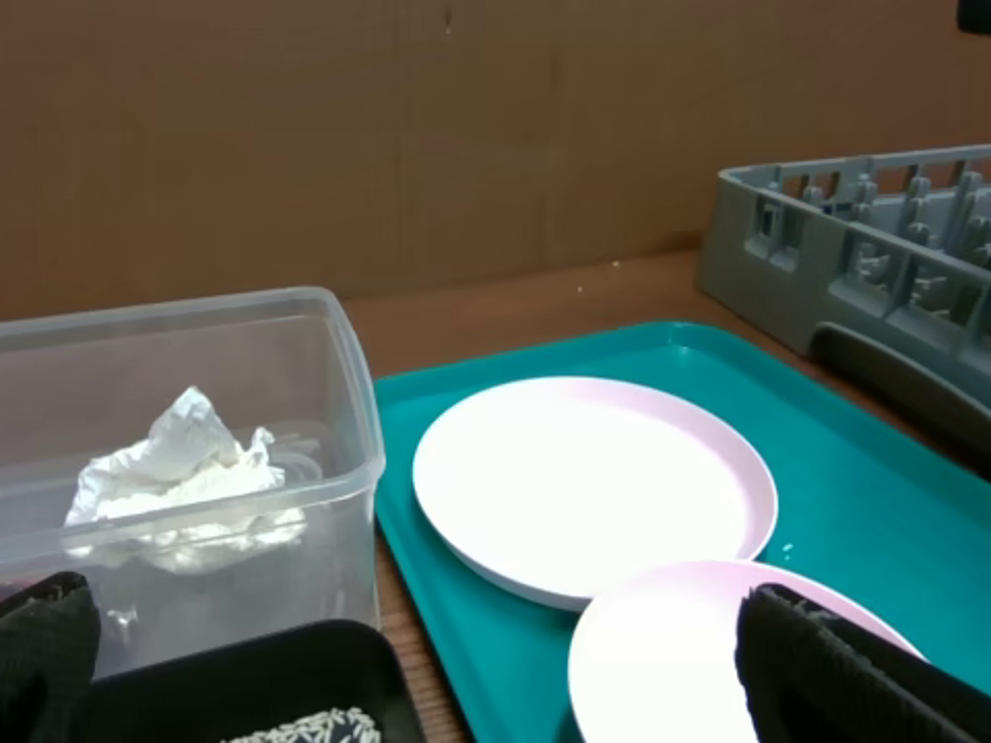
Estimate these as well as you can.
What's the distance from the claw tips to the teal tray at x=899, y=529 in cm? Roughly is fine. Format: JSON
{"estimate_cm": 34}
